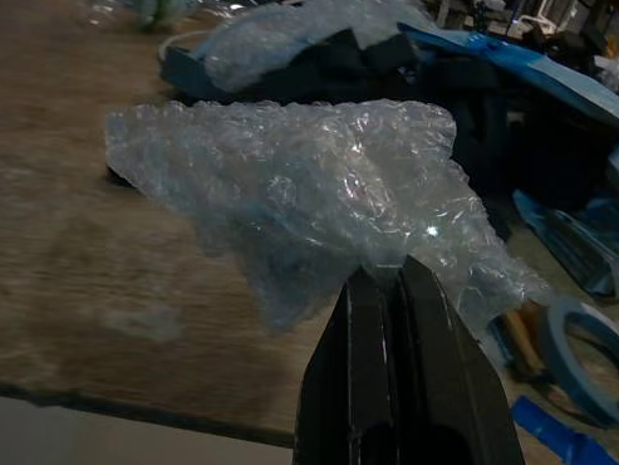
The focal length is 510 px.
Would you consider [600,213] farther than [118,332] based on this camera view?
Yes

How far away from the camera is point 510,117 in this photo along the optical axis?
0.334 metres

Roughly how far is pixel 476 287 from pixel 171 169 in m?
0.080

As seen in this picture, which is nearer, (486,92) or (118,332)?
(118,332)

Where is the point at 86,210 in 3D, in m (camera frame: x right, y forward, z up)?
(-0.110, 0.262, 0.011)

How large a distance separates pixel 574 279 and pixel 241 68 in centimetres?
25.7

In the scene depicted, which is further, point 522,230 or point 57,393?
point 522,230

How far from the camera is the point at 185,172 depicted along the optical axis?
128mm

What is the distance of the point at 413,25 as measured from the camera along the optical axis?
0.355 meters

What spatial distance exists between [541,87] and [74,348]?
296 mm

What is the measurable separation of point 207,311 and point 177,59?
8.88 inches

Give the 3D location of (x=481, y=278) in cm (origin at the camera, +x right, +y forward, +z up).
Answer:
(4.0, 11.8, -1.1)

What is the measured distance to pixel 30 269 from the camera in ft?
0.740

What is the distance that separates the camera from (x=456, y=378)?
0.237 feet

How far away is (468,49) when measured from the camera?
1.081ft

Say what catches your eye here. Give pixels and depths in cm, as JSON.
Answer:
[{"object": "bubble wrap", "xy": [310, 189], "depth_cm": 11.4}]

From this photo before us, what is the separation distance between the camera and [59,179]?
280 mm

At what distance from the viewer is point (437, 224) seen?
11.8 centimetres
